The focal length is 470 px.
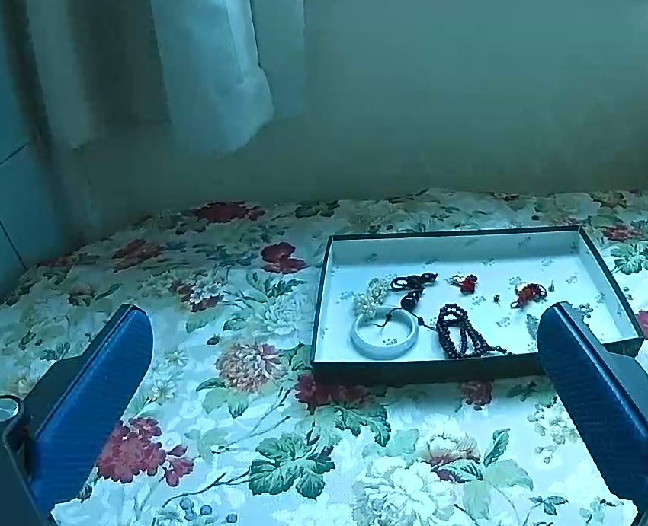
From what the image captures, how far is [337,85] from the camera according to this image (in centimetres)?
72.0

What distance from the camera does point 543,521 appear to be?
0.989ft

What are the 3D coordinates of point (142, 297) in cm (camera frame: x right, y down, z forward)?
(-23.1, 5.0, 57.4)

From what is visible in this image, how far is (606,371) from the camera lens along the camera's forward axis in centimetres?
8.3

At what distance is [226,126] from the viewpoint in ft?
1.85

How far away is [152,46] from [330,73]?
0.954 ft

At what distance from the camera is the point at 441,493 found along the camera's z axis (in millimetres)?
342

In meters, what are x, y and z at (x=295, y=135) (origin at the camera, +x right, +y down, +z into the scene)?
(-0.049, -0.214, 0.775)

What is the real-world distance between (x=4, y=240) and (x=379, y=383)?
64.8 centimetres

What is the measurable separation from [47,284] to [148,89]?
34.9cm

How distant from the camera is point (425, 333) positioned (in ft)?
1.60

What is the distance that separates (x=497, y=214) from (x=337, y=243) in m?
0.26

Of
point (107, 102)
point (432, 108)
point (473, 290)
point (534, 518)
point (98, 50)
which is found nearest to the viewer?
point (534, 518)

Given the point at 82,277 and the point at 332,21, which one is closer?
the point at 82,277

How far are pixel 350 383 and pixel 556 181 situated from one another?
595mm

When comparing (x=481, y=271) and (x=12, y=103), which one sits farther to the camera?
(x=12, y=103)

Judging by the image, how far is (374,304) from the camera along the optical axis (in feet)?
1.70

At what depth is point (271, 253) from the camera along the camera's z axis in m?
0.67

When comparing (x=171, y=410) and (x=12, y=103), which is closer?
(x=171, y=410)

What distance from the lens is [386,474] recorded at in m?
0.36

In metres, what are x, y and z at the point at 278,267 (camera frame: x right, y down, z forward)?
(-0.060, 0.007, 0.626)

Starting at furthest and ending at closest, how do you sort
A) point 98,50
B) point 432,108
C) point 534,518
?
1. point 432,108
2. point 98,50
3. point 534,518

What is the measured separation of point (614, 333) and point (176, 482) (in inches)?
18.03
